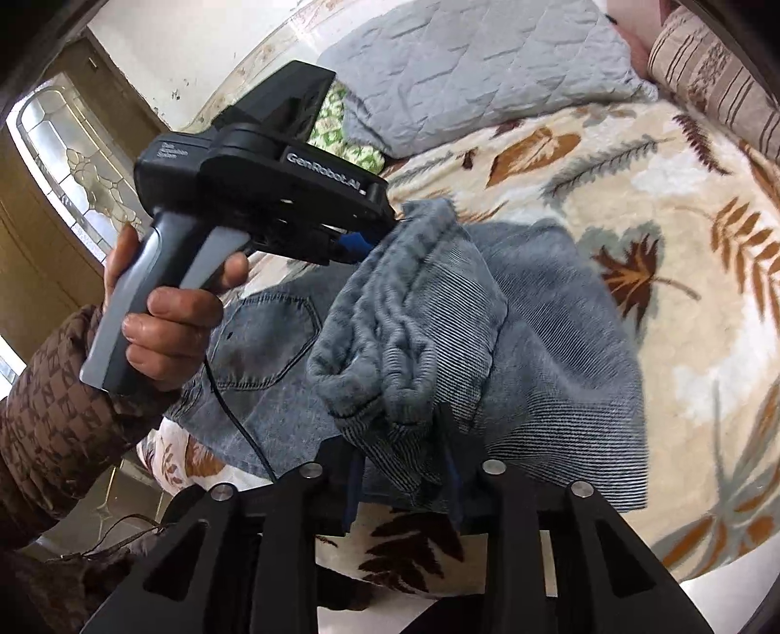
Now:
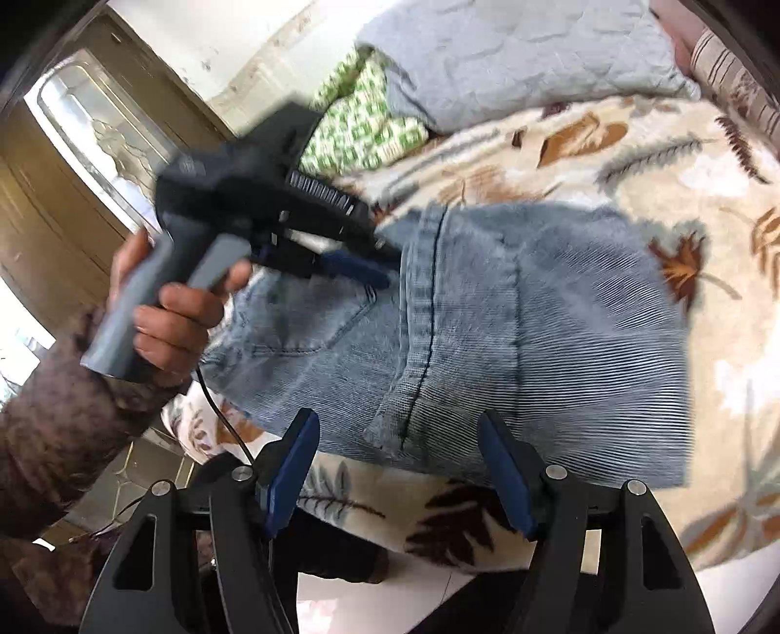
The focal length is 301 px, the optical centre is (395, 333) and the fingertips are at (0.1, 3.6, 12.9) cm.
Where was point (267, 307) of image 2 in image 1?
[223, 344]
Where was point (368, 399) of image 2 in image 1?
[313, 429]
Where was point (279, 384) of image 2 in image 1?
[233, 417]
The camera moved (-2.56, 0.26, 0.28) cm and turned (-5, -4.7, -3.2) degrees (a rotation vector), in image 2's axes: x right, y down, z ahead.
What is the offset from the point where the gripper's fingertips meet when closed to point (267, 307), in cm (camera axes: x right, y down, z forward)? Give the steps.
In image 1: (223, 344)
Lens distortion: too large to triangulate
Depth ≈ 29.2 cm
Right of the camera ≈ -13.2 cm
Down from the camera ≈ -2.7 cm
From the fingertips = (right, down, depth) − fingertips = (-13.2, -2.7, 29.2) − (0.1, 3.6, 12.9) = (-13.3, -6.3, 16.3) cm
Would the fingertips close on that exact spot? no
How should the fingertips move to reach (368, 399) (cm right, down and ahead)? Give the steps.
In image 1: (313, 429)
Lens distortion: too large to triangulate
Depth ≈ 20.1 cm
Right of the camera = (x − centre x) × depth / focal length = (368 − 395) × 20.1 / 301 = -1.8 cm
Down from the camera = (y − centre y) × depth / focal length = (399 − 333) × 20.1 / 301 = 4.4 cm
From the fingertips = (right, down, depth) − fingertips = (-1.8, 4.4, 20.1) − (0.1, 3.6, 12.9) = (-1.9, 0.8, 7.2) cm
Would the fingertips close on that exact spot? no
